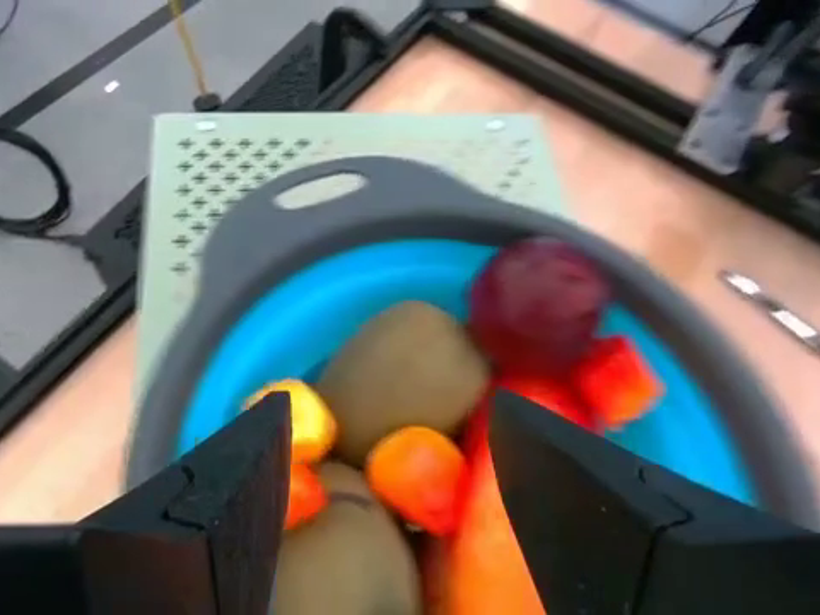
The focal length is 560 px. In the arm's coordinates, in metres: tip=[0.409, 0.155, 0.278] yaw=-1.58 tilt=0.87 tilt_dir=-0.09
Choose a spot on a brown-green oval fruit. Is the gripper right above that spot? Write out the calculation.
Brown-green oval fruit: pixel (405, 374)
Where the gripper would land: (343, 491)
Gap right in the image ≈ 0.022 m
Gap up in the image ≈ 0.038 m
Image right, in the arm's axes = (cos(yaw), sin(yaw)) = (cos(-1.58), sin(-1.58)) = (-0.009, -1.000)
Image up, in the arm's axes = (-sin(yaw), cos(yaw)) = (1.000, -0.009)
Move = gap right × image right + gap up × image up = 0.022 × (-0.009, -1.000) + 0.038 × (1.000, -0.009) = (0.038, -0.022) m
New position = tip + move = (0.409, 0.155) + (0.038, -0.022) = (0.447, 0.133) m
Distance to move = √(0.038² + (-0.022)²) = 0.044 m
Lined up (within 0.02 m)? 0.044 ≥ 0.02, so no
